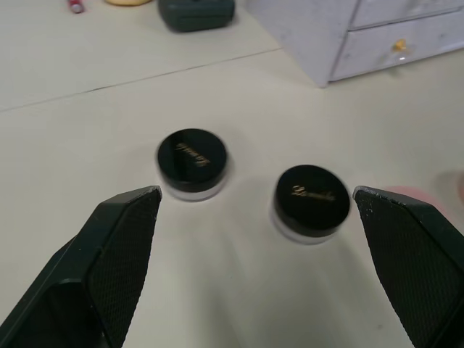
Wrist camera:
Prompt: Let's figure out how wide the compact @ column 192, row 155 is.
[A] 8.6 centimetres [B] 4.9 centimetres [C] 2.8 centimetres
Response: B

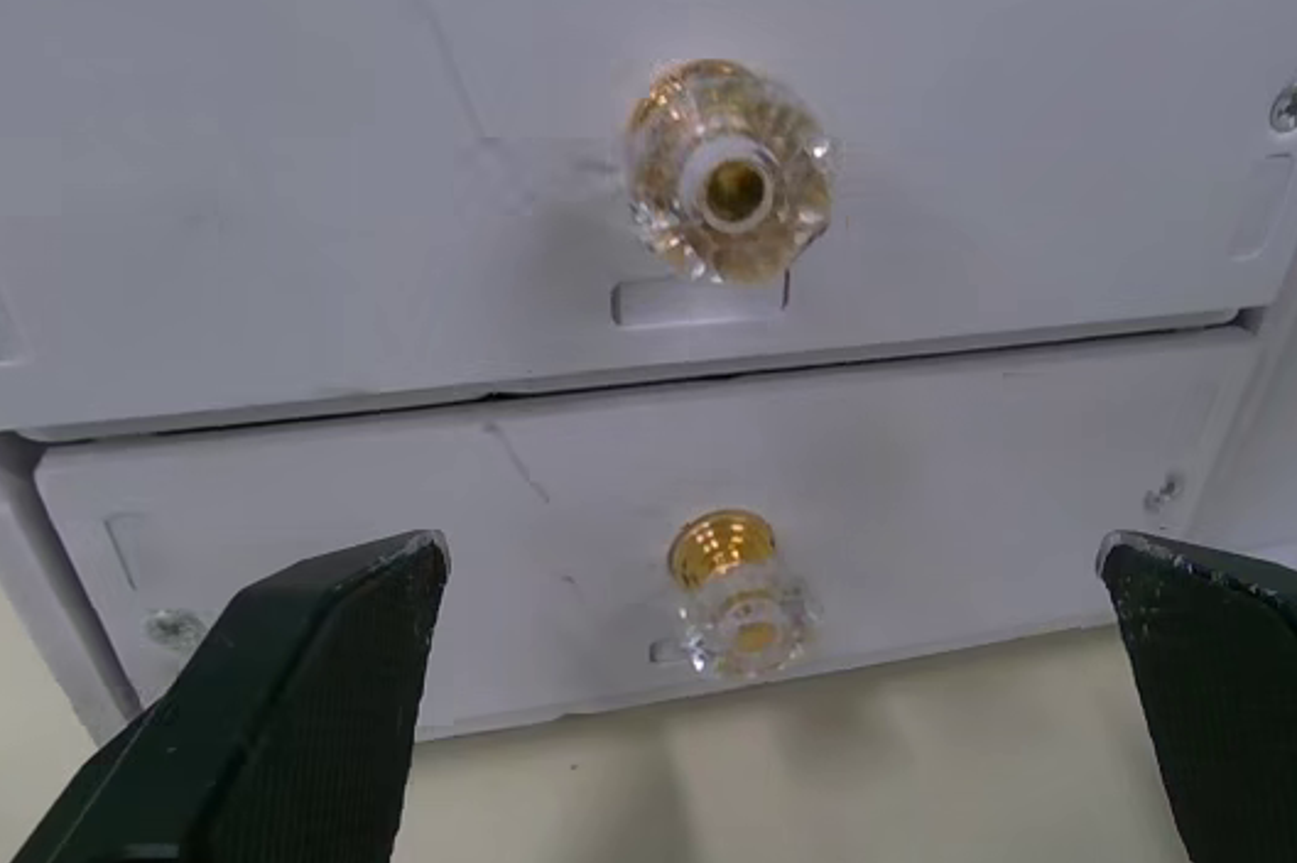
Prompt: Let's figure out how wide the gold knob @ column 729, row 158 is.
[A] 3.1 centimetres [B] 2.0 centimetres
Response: B

